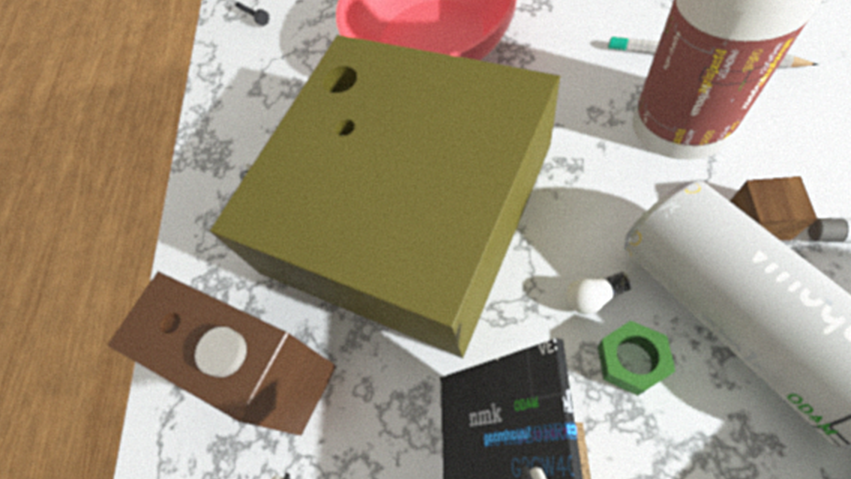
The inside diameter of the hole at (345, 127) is 1.3 cm.
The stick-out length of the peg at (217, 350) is 0.7 cm.
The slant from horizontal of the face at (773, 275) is 4 degrees.
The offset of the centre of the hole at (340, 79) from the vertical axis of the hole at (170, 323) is 18.0 cm.
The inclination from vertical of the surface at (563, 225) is 90 degrees.
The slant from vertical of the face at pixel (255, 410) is 0 degrees.
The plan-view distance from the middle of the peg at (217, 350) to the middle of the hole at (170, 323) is 3.7 cm.
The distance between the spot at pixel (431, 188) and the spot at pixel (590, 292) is 10.5 cm.
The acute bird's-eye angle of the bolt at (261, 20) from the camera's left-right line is 40 degrees.
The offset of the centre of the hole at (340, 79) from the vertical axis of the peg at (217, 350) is 18.4 cm.
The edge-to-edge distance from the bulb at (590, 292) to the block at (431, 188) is 4.2 cm.
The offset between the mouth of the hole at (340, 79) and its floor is 1.8 cm.
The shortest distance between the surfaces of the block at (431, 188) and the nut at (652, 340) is 6.7 cm.
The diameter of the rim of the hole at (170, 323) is 1.1 cm.
